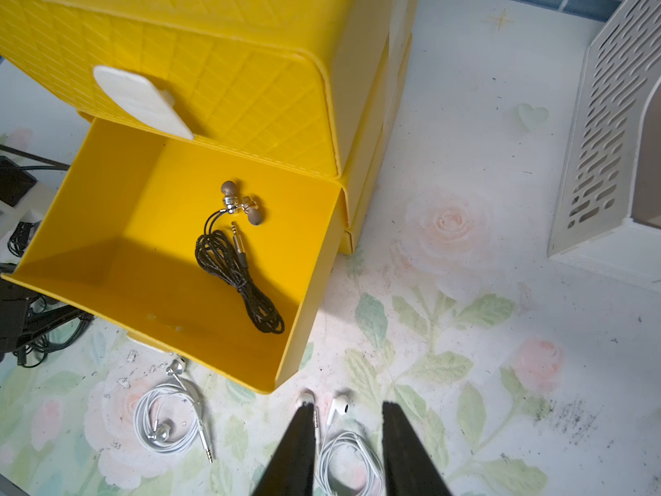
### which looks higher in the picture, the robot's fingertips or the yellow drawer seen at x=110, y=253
The yellow drawer seen at x=110, y=253.

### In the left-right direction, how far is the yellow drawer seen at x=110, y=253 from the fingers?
7.7 inches left.

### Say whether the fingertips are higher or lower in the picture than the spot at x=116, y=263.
Lower.

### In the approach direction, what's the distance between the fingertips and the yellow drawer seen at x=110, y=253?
5.7 inches.

